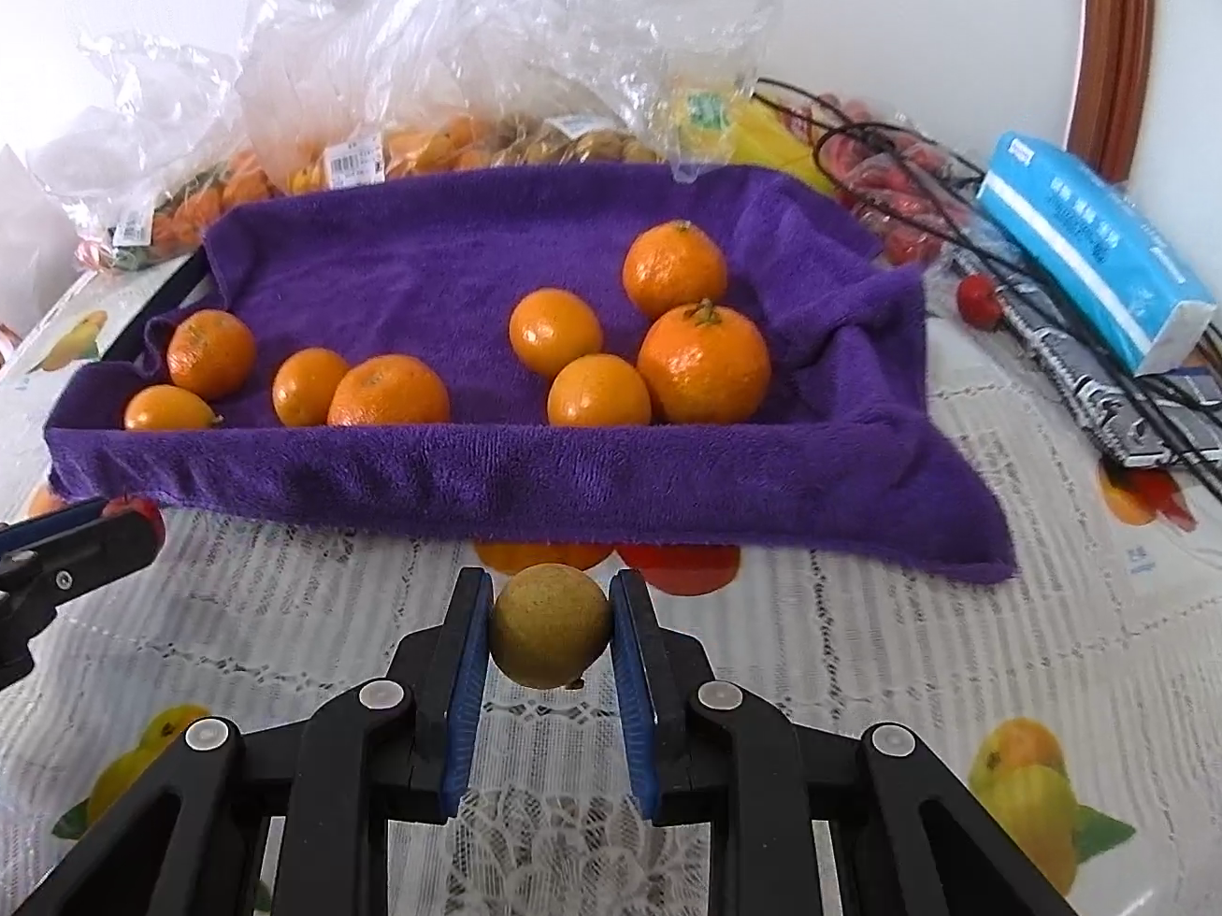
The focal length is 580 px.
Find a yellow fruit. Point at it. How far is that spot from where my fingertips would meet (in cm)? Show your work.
Where the fingertips would meet: pixel (554, 598), depth ≈ 12.9 cm
Yellow fruit: pixel (549, 636), depth ≈ 10.3 cm
Ahead = object depth − fingertip depth = 10.3 − 12.9 = -2.6 cm
Right of the fingertips ≈ -0.1 cm
Down from the fingertips ≈ 0.0 cm
Distance = √(ahead² + right² + down²) = √((-2.6)² + (-0.1)² + 0.0²) = 2.6 cm
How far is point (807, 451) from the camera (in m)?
0.144
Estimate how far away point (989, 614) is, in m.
0.136
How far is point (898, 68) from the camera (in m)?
0.350
